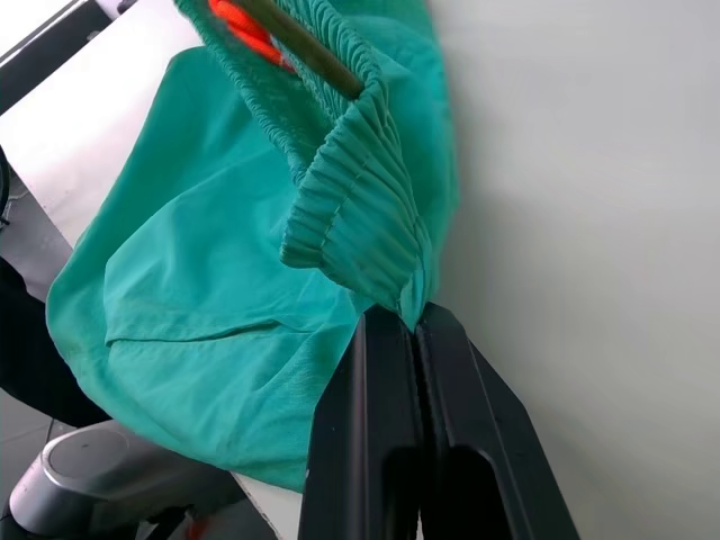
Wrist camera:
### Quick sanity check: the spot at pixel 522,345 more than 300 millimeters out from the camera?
No

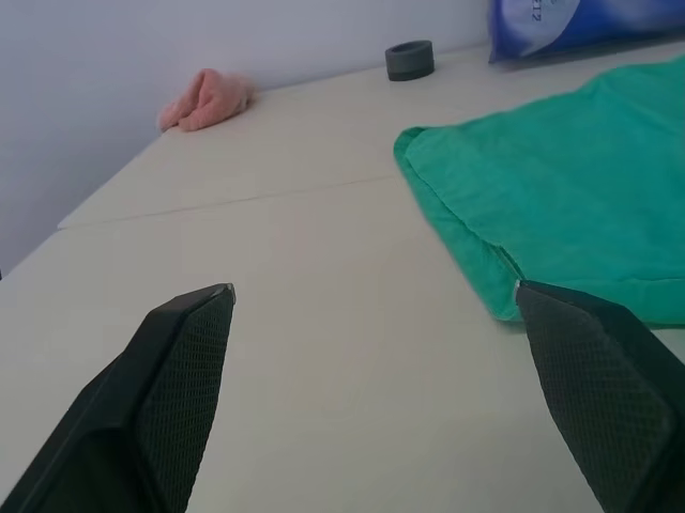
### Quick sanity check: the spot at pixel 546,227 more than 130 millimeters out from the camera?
Yes

